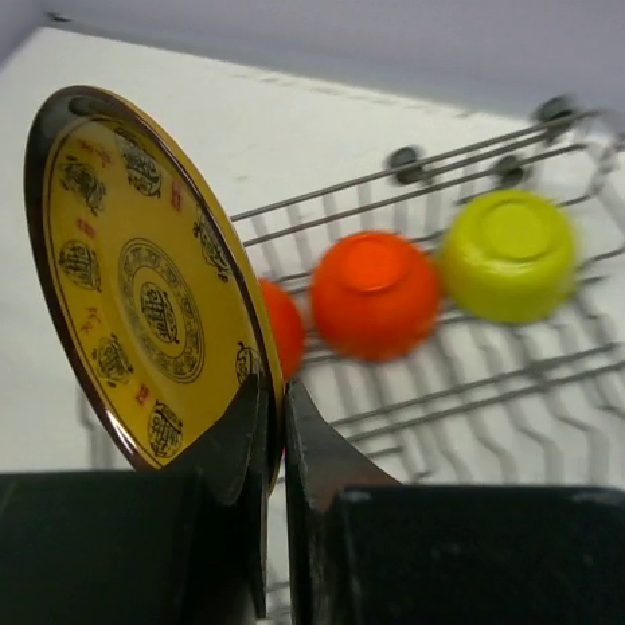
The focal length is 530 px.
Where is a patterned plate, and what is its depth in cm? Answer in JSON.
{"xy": [151, 288], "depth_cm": 19.3}
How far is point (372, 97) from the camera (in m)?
0.579
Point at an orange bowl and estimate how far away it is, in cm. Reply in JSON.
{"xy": [374, 285], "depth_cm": 38.7}
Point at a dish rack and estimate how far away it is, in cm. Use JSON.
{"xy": [574, 397], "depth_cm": 38.1}
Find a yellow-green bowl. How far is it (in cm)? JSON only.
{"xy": [508, 247], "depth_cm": 38.7}
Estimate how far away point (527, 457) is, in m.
0.370
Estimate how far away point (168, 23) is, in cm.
69.8
